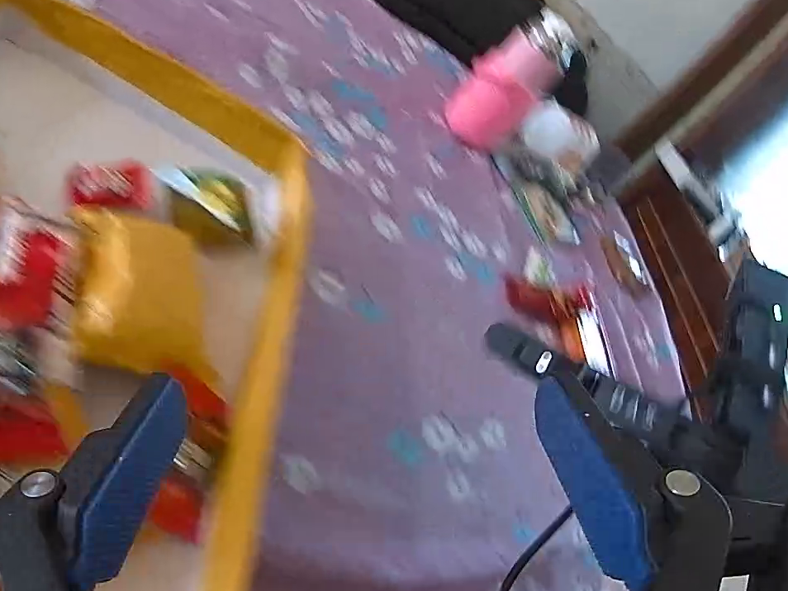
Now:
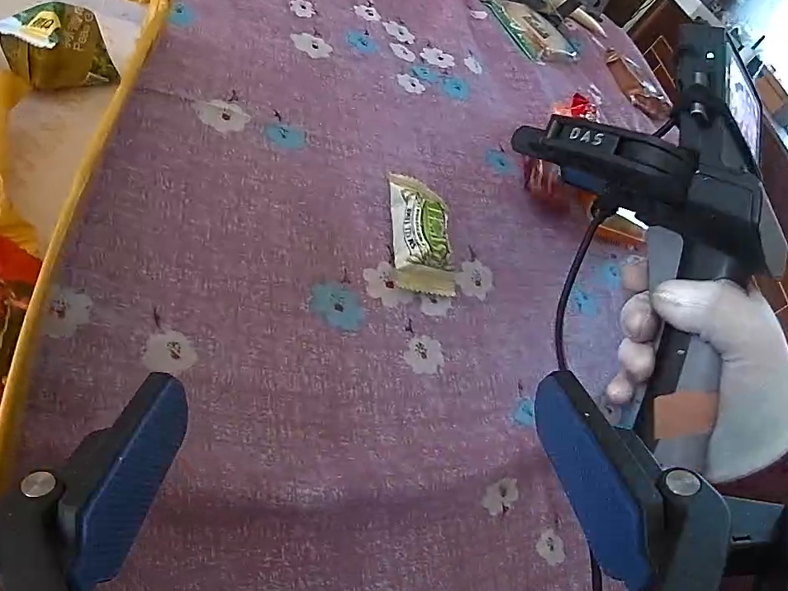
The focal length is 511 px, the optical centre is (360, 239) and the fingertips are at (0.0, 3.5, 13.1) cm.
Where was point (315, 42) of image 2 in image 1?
[389, 225]
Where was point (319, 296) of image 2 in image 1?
[394, 438]
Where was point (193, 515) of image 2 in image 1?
[316, 585]
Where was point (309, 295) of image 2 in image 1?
[388, 437]
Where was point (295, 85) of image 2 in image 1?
[376, 264]
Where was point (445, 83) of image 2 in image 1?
[479, 269]
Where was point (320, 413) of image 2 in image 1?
[396, 521]
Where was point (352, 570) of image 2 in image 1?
out of view
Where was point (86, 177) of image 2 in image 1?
[283, 354]
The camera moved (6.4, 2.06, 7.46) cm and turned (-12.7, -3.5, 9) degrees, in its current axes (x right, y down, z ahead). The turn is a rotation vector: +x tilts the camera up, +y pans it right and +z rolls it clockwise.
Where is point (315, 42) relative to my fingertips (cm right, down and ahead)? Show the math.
Match in image 1: (389, 225)
Lens distortion: small
Without the rotation = (389, 225) rotated by (12.7, 3.5, -9) degrees = (410, 102)
Parallax in x = 410 - 315 = 95 px
Pixels from centre = 410 - 360 = 50 px
Depth = (focal length · move right - pixels from centre · move ahead) / parallax = (511 · 6.4 - 50 · 7.46) / 95 = (3270.4 - 373) / 95 = 2897.4 / 95 = 30.5 cm
Right of the camera ≈ -2.9 cm
Down from the camera ≈ -12.4 cm
From the fingertips = (right, down, depth) - fingertips = (-2.9, -12.4, 30.5) - (0.0, 3.5, 13.1) = (-2.9, -15.9, 17.4) cm
Between the fingers? no
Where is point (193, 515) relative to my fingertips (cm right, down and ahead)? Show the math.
Match in image 1: (316, 585)
Lens distortion: too large to triangulate
Estimated depth ≈ 13.0 cm
Right of the camera ≈ -5.0 cm
Down from the camera ≈ 8.2 cm
From the fingertips = (right, down, depth) - fingertips = (-5.0, 8.2, 13.0) - (0.0, 3.5, 13.1) = (-5.0, 4.7, -0.1) cm
Between the fingers? no
